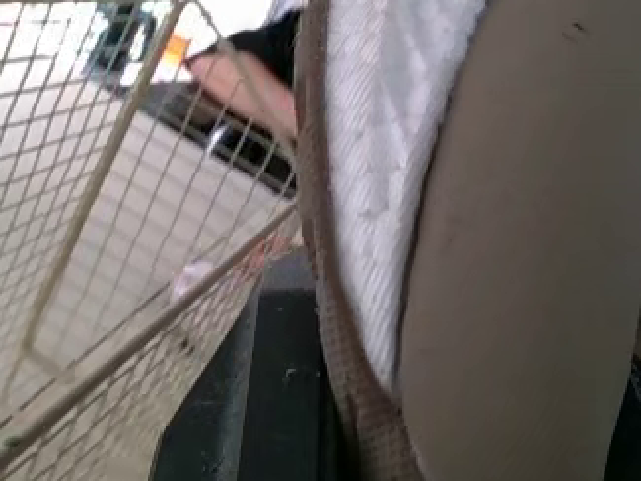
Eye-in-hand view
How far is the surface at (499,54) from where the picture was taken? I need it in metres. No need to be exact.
Approximately 0.06 metres.
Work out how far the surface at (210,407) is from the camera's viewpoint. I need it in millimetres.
It's roughly 67 millimetres from the lens.
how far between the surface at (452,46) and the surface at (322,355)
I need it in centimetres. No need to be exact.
It's about 3 centimetres.
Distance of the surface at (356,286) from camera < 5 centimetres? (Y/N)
N.
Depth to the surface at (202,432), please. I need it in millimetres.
That's 64 millimetres.
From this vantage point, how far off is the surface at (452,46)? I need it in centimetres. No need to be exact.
Roughly 6 centimetres.
